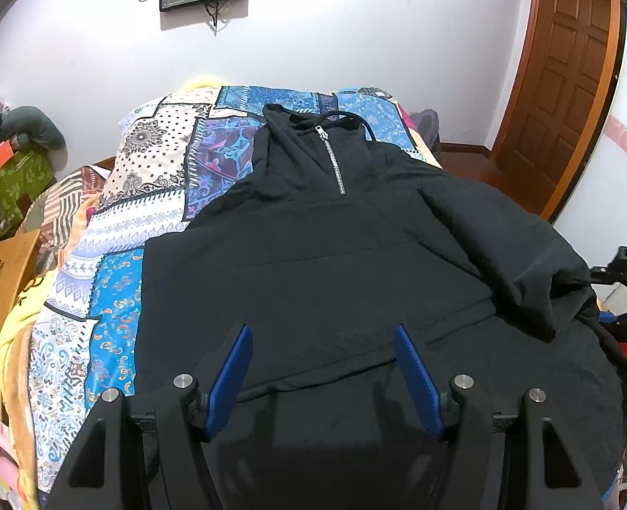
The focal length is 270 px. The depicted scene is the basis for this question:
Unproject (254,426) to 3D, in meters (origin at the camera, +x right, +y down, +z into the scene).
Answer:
(-0.043, 0.122, 0.161)

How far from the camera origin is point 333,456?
0.140 metres

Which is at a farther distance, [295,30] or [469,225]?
[295,30]

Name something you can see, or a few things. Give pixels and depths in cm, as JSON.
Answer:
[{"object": "patterned bedspread", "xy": [147, 205], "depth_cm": 38.5}, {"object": "black hoodie", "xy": [323, 249], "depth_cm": 26.4}, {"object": "white wall", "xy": [367, 43], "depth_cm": 106.8}]

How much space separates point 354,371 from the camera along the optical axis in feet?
0.598

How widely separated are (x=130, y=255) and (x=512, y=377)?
1.523 feet

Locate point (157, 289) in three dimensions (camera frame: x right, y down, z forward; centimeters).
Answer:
(-17.5, 3.8, 26.5)

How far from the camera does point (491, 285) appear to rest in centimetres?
20.3

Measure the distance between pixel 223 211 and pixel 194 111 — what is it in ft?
1.115

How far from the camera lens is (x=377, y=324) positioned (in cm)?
20.9

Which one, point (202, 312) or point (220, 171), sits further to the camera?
point (220, 171)

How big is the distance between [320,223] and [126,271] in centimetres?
27.7

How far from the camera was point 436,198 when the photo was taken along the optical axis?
0.269m

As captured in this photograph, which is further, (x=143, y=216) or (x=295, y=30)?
(x=295, y=30)

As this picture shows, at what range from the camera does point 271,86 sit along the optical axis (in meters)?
1.150

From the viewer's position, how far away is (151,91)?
94.1 centimetres

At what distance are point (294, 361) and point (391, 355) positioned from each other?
7.4 cm

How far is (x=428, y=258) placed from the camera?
0.243 meters
